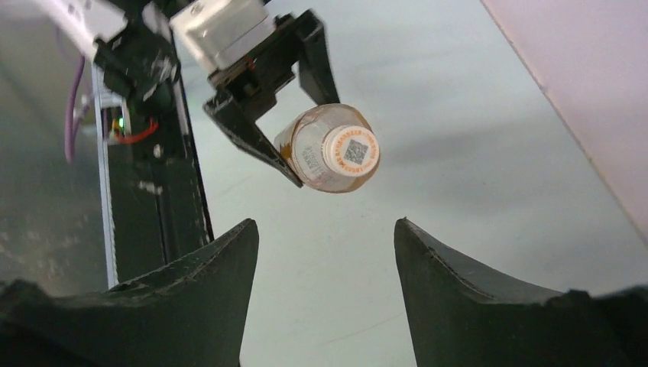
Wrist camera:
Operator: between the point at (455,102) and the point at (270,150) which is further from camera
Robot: point at (455,102)
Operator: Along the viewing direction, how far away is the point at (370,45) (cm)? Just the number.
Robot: 66.5
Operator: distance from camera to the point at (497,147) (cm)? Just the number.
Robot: 61.2
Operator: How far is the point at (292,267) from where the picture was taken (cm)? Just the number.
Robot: 46.2
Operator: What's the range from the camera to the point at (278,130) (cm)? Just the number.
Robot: 54.7
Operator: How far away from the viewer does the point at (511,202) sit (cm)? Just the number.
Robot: 56.7
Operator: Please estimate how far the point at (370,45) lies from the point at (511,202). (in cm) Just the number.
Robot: 40.2
